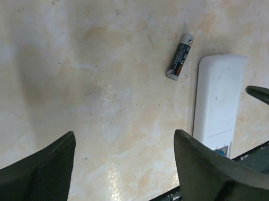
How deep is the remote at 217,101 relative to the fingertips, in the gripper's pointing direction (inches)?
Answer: That'd be 2.8 inches.
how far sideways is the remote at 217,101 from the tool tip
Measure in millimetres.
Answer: Close to 92 millimetres to the right.
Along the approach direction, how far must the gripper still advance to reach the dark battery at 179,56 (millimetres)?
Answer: Still 83 millimetres.
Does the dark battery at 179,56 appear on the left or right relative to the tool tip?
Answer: Right!
